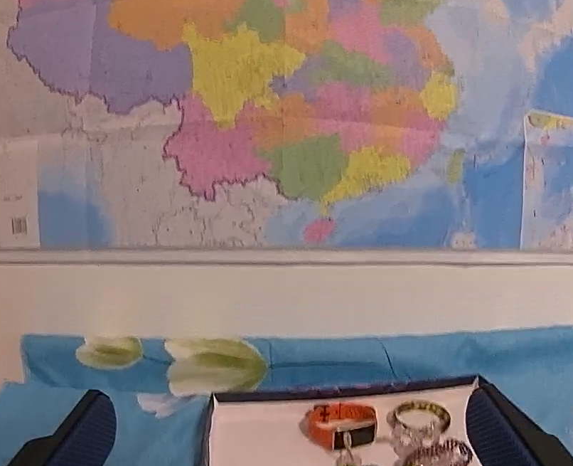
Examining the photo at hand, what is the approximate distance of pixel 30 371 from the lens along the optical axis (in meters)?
0.493

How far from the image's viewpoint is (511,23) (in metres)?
0.497

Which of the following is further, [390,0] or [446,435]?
[390,0]

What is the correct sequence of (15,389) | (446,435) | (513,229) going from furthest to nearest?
(513,229) > (15,389) > (446,435)

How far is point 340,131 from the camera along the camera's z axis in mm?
505

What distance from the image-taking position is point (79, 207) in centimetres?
50.4

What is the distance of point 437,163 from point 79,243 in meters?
0.457

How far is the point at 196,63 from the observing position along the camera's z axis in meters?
0.490

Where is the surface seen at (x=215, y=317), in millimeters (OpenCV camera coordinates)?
(-87, 103, 526)

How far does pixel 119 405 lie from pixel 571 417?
500mm

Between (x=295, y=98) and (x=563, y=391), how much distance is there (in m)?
0.483

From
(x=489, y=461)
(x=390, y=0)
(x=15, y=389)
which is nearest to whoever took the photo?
(x=489, y=461)

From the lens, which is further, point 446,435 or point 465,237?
point 465,237

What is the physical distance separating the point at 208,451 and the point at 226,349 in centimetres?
18.6

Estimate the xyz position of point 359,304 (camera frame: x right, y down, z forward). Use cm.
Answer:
(9.0, 8.8, 53.3)

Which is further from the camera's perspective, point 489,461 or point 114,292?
point 114,292

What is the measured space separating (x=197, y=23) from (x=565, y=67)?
1.672 ft

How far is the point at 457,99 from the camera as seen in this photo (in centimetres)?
50.6

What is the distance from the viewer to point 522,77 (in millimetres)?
507

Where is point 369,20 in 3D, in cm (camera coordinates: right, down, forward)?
(10.1, -26.3, 49.0)

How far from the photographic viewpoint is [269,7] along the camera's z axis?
1.588 feet

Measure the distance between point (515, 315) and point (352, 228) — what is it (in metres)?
0.269

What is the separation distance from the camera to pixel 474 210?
52.6cm
